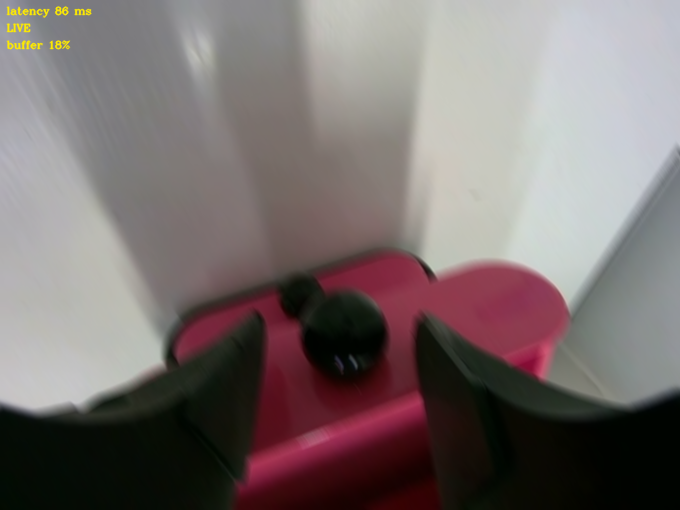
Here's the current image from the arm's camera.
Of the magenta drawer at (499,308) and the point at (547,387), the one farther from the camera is the magenta drawer at (499,308).
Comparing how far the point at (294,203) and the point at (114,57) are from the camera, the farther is the point at (294,203).
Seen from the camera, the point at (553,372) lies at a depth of 63.1 centimeters.
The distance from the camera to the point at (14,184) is 19.6 centimeters.
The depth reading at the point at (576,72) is 27.1 centimeters.
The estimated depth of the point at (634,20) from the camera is 25.9 centimeters.
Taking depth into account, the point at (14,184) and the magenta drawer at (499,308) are 22.8 centimeters apart.
